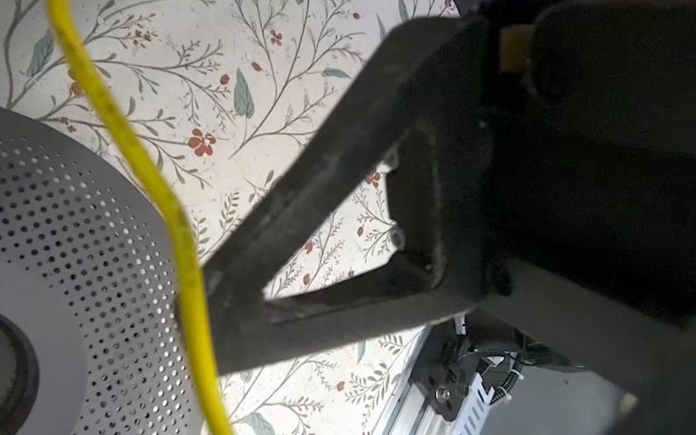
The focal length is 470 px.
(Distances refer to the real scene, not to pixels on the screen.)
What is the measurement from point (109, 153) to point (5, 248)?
108 mm

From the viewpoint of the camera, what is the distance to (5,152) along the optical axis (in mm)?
177

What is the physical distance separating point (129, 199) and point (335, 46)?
261mm

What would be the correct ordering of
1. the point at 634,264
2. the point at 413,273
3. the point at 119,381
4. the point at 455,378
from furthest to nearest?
the point at 455,378 > the point at 119,381 > the point at 413,273 > the point at 634,264

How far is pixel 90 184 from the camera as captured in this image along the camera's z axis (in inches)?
7.72

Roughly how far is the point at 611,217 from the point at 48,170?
7.77 inches

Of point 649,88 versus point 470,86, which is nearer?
point 649,88

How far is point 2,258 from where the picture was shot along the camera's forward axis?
0.555ft

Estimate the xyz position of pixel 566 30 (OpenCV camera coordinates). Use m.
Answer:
(0.037, -0.029, 0.086)

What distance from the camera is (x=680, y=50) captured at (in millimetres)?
73

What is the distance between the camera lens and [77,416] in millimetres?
176

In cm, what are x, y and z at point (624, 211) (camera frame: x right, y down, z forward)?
(5.3, 0.0, 9.5)

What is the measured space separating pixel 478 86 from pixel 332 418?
0.302 meters

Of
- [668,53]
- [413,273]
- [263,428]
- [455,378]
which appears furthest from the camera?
[455,378]

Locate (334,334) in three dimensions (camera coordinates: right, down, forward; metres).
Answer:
(-0.003, 0.024, 0.097)

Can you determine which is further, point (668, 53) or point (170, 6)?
point (170, 6)

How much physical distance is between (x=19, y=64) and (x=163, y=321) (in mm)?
154

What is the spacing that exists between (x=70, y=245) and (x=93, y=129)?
0.337 feet

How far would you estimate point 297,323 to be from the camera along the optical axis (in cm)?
9.0

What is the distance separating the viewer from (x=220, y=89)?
0.329 meters

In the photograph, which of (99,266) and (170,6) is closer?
(99,266)

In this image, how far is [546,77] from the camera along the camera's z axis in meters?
0.092

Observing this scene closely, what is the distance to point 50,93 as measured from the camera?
0.252 meters
